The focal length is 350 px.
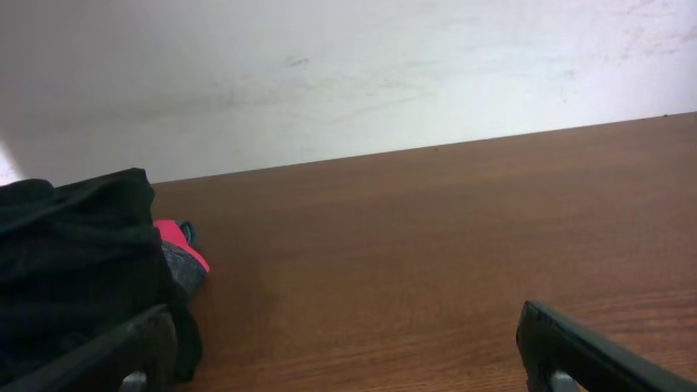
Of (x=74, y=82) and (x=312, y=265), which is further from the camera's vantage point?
(x=74, y=82)

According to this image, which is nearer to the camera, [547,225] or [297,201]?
[547,225]

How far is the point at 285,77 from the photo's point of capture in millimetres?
559

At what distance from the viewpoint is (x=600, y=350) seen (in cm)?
6.6

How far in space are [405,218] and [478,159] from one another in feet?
0.66

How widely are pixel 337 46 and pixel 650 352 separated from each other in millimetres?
509

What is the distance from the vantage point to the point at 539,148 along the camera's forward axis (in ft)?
1.88

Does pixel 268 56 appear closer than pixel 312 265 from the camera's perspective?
No

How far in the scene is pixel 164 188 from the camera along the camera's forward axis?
60.1 cm

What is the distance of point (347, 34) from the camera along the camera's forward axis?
1.757ft

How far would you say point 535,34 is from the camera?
0.56m

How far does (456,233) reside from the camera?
40.2 cm

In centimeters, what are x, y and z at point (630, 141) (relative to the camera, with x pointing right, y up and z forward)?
(45.0, 9.0, 56.1)

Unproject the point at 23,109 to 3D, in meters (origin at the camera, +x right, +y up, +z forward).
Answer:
(-0.513, 0.138, 0.551)

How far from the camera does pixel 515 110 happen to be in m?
0.61

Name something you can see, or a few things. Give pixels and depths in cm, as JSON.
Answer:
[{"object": "white wall", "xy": [326, 65], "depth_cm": 55.5}]

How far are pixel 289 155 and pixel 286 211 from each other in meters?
0.16

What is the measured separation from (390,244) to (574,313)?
183 millimetres
